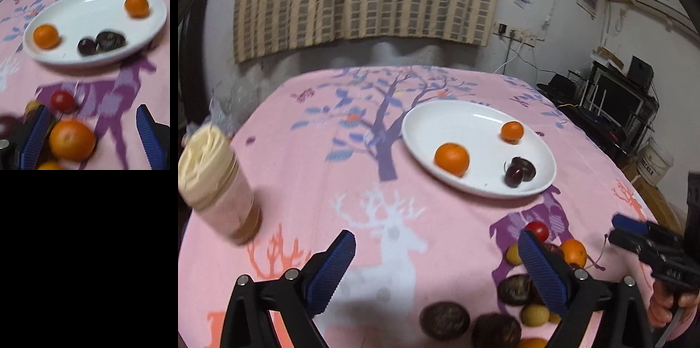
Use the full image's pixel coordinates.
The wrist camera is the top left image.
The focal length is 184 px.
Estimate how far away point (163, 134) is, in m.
0.083
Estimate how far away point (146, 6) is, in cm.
29.0
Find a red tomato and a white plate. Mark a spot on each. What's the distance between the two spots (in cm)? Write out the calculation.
Red tomato: at (62, 100), depth ≈ 20.0 cm
White plate: at (89, 7), depth ≈ 39.3 cm
Gap in the image plane ≈ 16.5 cm
Depth gap = 39.3 − 20.0 = 19.3 cm
Total distance = √(gap in the image plane² + depth gap²) = √(16.5² + 19.3²) = 25.4 cm
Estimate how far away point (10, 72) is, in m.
0.306
